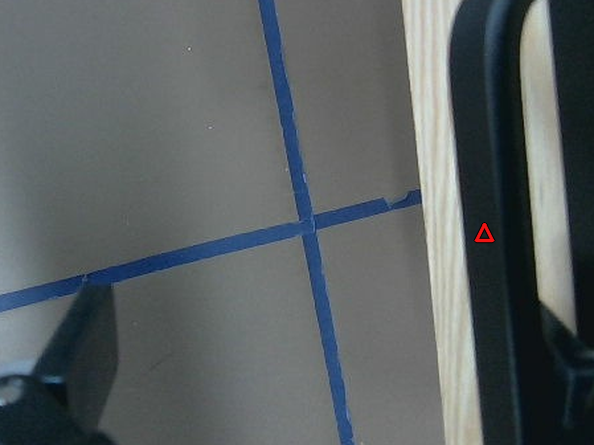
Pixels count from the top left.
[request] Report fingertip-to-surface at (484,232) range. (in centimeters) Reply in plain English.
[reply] Distance from the claw tips to the surface at (484,232) is estimated at 6.0 centimeters.
